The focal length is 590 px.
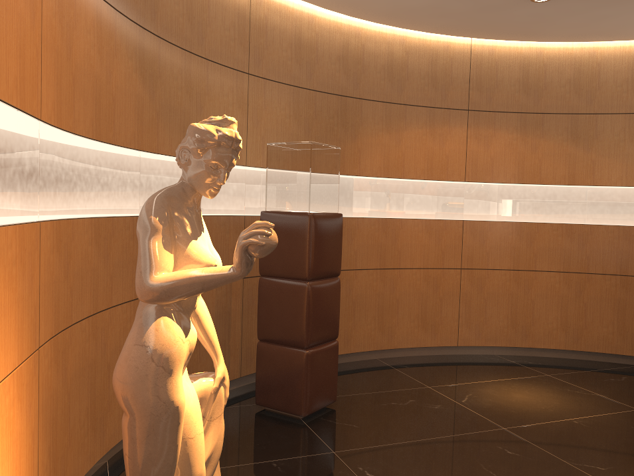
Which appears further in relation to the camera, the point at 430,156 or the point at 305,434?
the point at 430,156

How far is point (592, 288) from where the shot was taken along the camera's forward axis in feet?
20.2

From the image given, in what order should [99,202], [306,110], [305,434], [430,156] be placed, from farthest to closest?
[430,156] > [306,110] > [305,434] > [99,202]

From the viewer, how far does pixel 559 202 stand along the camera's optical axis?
6199 millimetres

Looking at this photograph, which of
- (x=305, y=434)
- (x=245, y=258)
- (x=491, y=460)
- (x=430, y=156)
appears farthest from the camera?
(x=430, y=156)

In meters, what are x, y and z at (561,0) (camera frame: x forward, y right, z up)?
(4.84, 2.03, 1.96)

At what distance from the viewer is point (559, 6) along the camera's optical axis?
498cm

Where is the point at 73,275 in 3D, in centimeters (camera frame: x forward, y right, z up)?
(286, -118, -18)

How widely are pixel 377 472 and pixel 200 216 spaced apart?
86.1 inches

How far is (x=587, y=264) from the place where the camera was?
617 centimetres

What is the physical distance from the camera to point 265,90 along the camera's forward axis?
16.2ft

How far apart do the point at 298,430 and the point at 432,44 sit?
13.3ft

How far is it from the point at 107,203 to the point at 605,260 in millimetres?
5071

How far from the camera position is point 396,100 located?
589cm

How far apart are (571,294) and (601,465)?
2.87 metres

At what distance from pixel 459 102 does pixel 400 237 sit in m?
1.54

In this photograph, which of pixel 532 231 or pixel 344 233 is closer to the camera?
pixel 344 233

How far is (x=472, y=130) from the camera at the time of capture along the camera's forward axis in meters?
6.15

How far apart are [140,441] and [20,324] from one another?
730 mm

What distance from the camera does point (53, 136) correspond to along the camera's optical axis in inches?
100

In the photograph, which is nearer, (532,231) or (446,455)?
(446,455)

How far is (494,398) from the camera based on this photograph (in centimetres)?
488

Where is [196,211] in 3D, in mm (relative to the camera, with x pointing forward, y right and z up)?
(1971, -403, 90)
